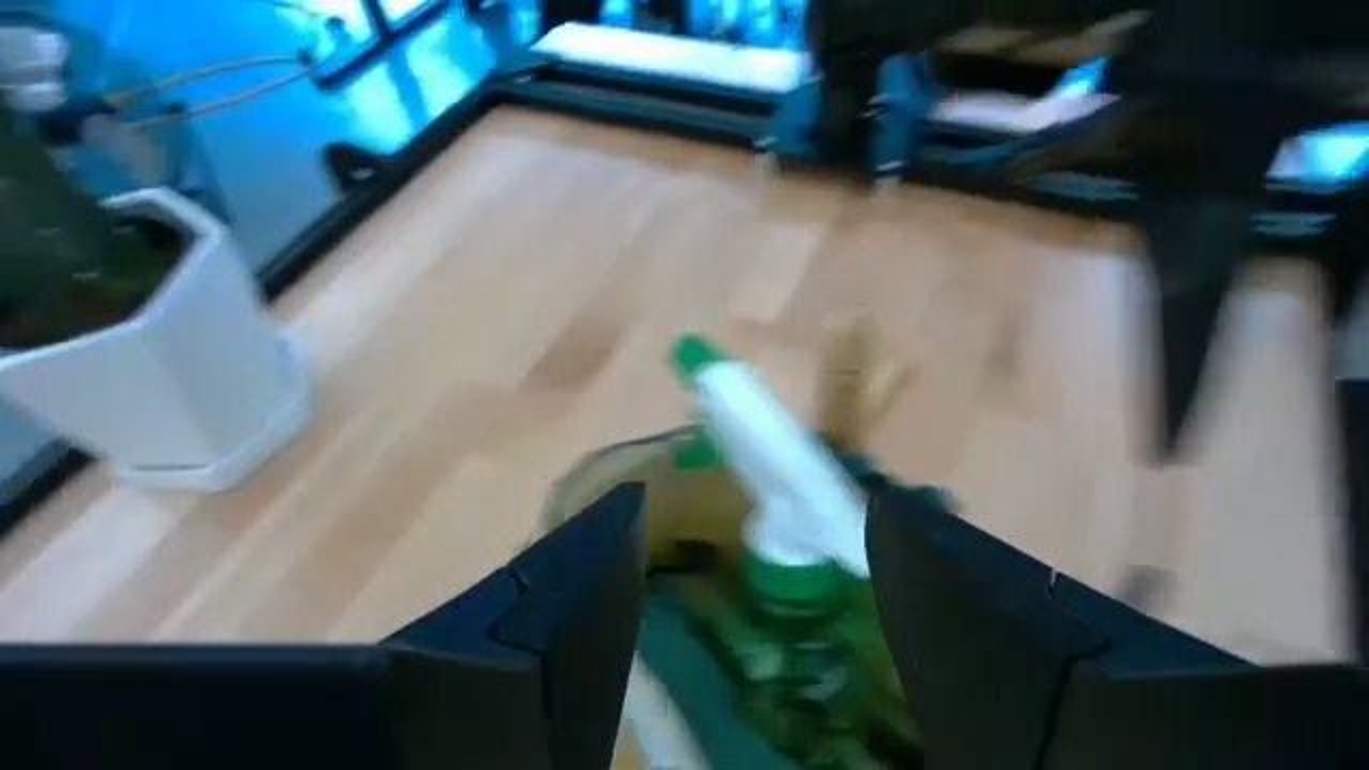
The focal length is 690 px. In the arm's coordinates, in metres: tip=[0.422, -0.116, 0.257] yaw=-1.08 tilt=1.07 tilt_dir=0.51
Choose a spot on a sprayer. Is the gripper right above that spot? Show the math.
Sprayer: at (775, 482)
Spot straight below the gripper: below the picture
Gap right in the picture ≈ 0.012 m
Gap up in the picture ≈ 0.061 m
Picture right, in the arm's axes = (cos(yaw), sin(yaw)) = (cos(-1.08), sin(-1.08)) = (0.471, -0.882)
Picture up, in the arm's axes = (-sin(yaw), cos(yaw)) = (0.882, 0.471)
Move = gap right * picture right + gap up * picture up = 0.012 * (0.471, -0.882) + 0.061 * (0.882, 0.471) = (0.059, 0.018) m
New position = tip + move = (0.422, -0.116) + (0.059, 0.018) = (0.481, -0.098) m
Distance to move = sqrt(0.059^2 + 0.018^2) = 0.062 m
Lined up (within 0.02 m)? 0.062 >= 0.02, so no
